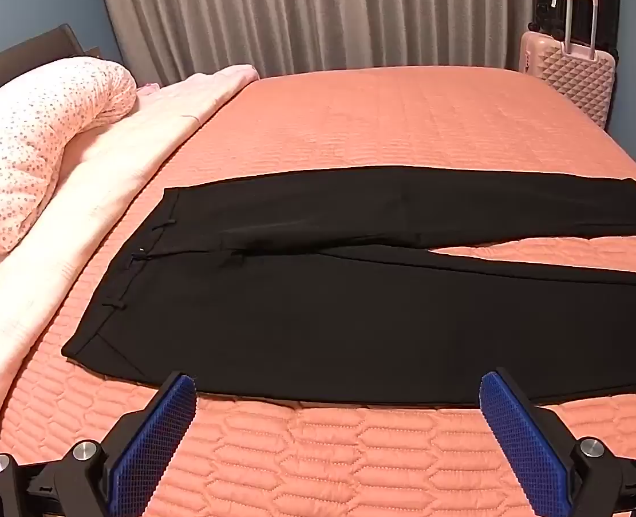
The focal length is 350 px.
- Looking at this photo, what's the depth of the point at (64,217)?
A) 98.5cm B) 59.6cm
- B) 59.6cm
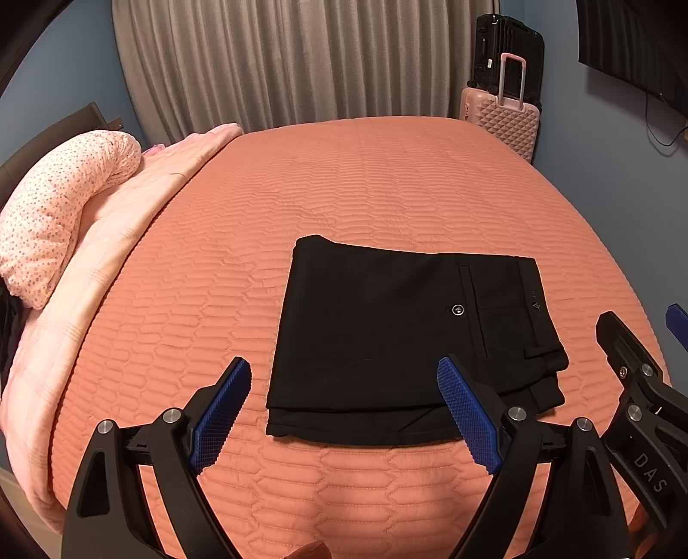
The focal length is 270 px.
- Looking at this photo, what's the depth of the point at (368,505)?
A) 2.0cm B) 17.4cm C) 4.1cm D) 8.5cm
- B) 17.4cm
